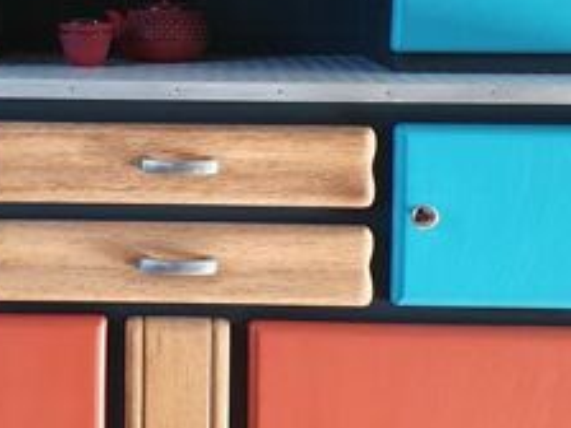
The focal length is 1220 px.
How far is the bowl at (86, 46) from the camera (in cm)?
151.5
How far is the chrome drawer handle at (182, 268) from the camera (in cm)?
137.6
